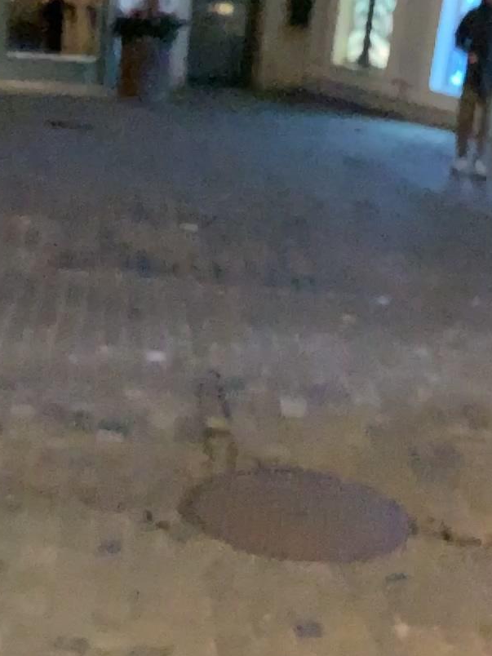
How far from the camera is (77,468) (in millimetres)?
4154

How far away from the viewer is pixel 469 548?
12.9ft

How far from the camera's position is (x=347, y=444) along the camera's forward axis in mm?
4559

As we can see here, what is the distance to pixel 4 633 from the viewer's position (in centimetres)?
306

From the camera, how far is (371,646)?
3230 millimetres
